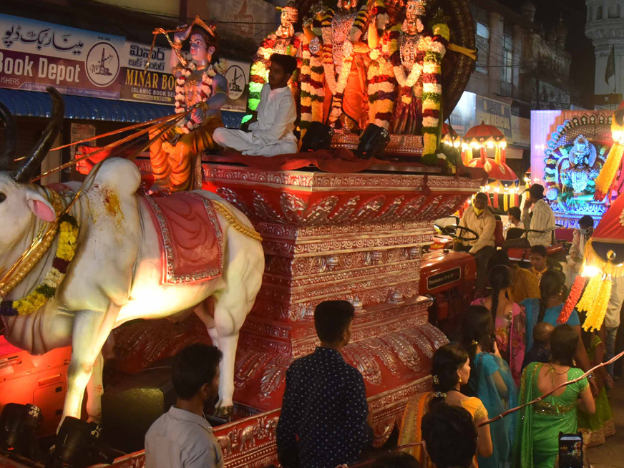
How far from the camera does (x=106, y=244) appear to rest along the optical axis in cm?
426

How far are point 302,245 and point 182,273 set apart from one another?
4.14 ft

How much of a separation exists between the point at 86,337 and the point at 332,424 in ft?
5.12

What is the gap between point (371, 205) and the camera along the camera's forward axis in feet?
20.0

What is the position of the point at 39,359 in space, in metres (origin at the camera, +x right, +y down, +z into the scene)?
(-1.76, 0.81, 4.71)

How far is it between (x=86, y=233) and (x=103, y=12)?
31.7 feet

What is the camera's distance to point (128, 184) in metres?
4.41

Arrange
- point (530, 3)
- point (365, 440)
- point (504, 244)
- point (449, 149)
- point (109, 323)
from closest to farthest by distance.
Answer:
point (365, 440) < point (109, 323) < point (449, 149) < point (504, 244) < point (530, 3)

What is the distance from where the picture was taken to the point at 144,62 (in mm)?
13193

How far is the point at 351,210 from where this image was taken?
5885 mm

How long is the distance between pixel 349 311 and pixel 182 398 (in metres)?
1.02

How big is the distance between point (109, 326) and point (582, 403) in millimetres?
3093

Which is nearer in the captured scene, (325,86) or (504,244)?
(325,86)

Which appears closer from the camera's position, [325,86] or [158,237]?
[158,237]

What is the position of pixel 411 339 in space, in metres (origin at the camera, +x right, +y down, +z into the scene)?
(0.88, 0.94, 6.71)

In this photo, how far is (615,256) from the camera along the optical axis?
433 cm

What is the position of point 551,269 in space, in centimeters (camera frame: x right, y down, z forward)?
(233, 34, 738)

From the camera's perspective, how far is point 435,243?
1106 cm

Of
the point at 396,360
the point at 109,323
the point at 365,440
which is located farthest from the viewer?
the point at 396,360

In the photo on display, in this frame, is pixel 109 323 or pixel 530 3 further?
pixel 530 3

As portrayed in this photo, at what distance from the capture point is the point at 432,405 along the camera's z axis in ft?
13.1

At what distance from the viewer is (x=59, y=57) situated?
11723mm

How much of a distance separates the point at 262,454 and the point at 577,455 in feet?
6.63
